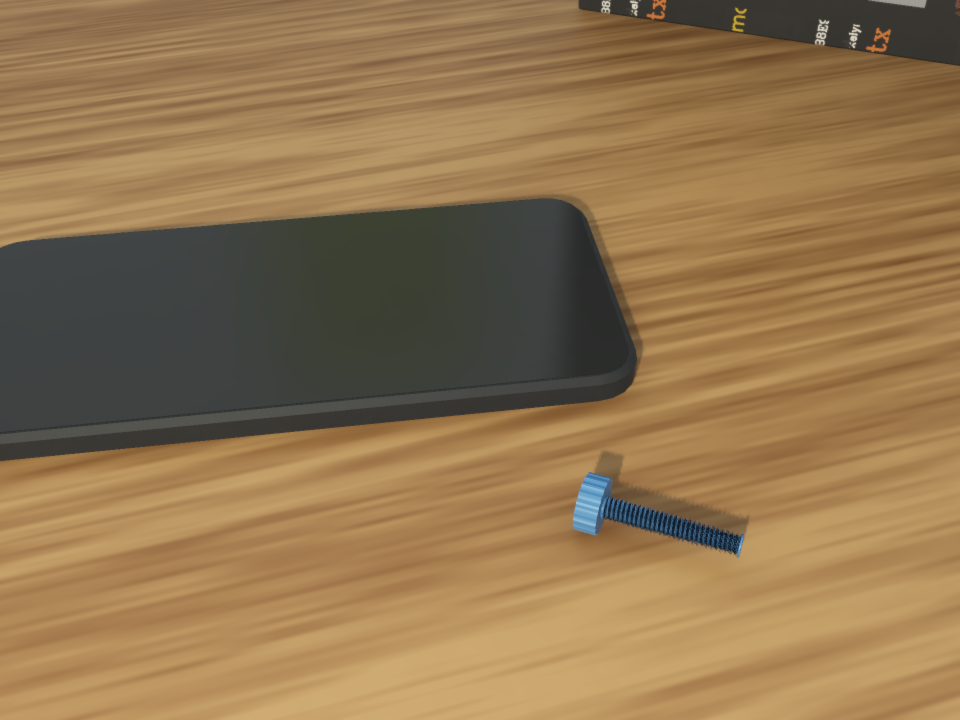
### I want to know how far the point at (383, 420) is from the camera.
A) 1.4 inches B) 2.7 inches C) 9.6 inches D) 5.1 inches
C

### From this vantage point, how far off is the point at (827, 8)?
A) 15.0 inches B) 7.3 inches
A

### What is the distance between the camera and the bolt seen at (610, 509)?
A) 4.1 inches B) 8.5 inches
B

### How far away does the point at (642, 315) sit from the point where this was shot?
A) 22.9 inches B) 10.8 inches C) 5.1 inches D) 2.4 inches
B

### Estimate the real-world distance between the bolt seen at (610, 509) and the point at (827, 8).
A) 9.7 inches B) 5.4 inches
A

